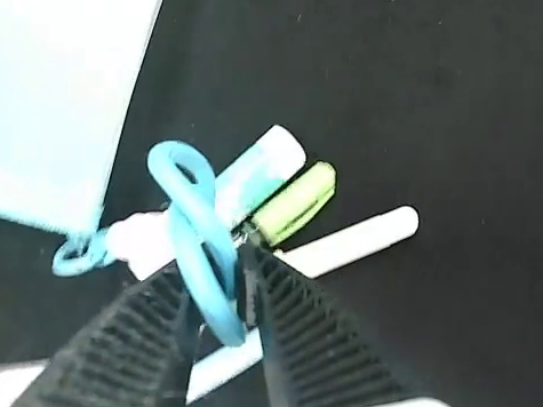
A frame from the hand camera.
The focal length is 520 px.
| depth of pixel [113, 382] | 9 cm |
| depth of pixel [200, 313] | 12 cm |
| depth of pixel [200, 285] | 11 cm |
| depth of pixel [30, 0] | 21 cm |
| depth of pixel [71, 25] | 21 cm |
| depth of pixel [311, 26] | 22 cm |
